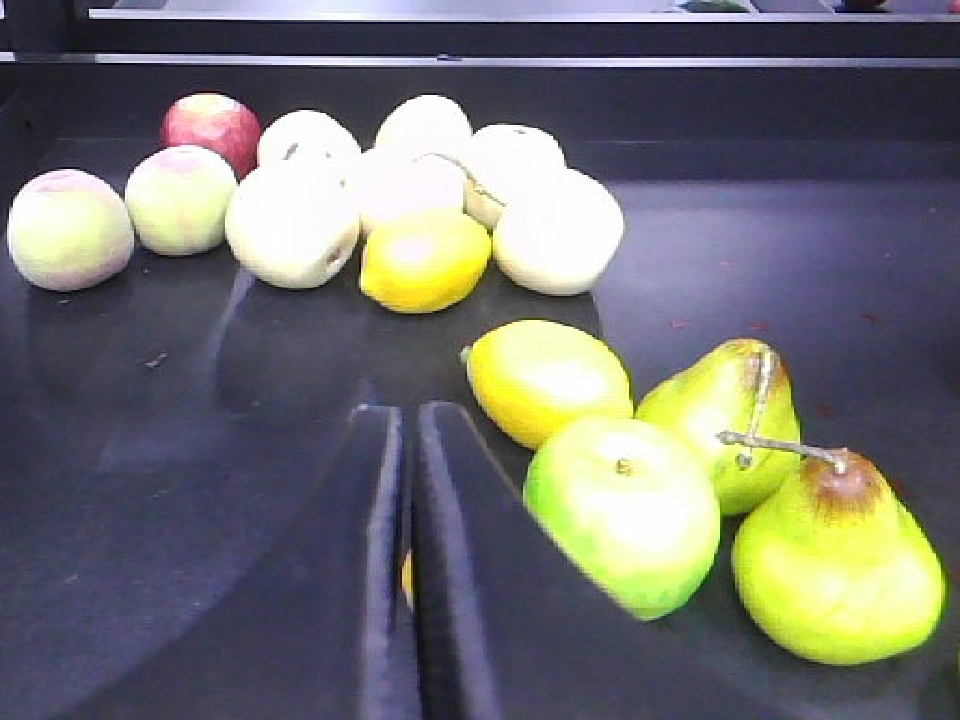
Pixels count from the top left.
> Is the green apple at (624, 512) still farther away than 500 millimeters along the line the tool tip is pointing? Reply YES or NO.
NO
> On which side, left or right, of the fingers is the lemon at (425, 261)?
right
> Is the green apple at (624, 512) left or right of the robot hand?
right
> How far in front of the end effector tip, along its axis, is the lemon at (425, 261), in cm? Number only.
41.7
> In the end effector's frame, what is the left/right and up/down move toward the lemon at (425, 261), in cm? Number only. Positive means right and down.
(1.7, 13.8)
